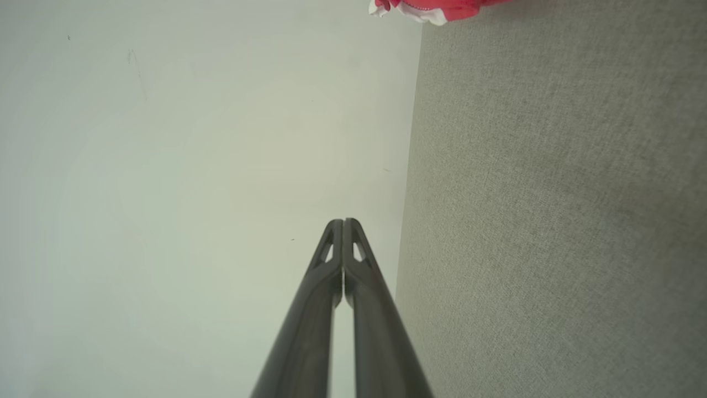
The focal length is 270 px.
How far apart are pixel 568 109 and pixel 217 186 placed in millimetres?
541

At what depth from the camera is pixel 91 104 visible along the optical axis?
44.8 centimetres

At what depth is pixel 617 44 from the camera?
11.9 cm

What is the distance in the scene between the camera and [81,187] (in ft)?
1.634

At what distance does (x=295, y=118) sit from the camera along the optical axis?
50.1 centimetres

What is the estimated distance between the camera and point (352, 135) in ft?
1.724

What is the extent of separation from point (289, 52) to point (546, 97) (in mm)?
434

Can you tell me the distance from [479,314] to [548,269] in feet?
0.297

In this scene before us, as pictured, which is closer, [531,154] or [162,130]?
[531,154]

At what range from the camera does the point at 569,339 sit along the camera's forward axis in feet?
0.499

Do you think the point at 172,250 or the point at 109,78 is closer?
the point at 109,78

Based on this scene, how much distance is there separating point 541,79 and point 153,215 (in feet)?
2.114

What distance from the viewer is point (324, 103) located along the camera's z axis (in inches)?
19.61

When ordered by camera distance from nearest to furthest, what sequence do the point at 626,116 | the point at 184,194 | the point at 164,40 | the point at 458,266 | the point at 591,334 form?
the point at 626,116 → the point at 591,334 → the point at 458,266 → the point at 164,40 → the point at 184,194

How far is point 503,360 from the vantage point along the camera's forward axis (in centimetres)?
20.7

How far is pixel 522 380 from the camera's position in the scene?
18.8 cm

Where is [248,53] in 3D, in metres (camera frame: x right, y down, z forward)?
(-0.178, -0.283, 0.454)

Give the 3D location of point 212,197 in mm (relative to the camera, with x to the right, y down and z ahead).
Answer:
(-278, -42, 531)

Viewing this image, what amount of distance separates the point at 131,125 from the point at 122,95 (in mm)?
50

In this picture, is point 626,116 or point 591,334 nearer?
point 626,116

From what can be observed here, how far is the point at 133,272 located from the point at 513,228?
716 mm

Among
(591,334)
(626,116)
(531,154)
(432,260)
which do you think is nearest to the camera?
(626,116)

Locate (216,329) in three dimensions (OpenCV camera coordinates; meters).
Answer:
(-0.333, 0.271, 0.648)
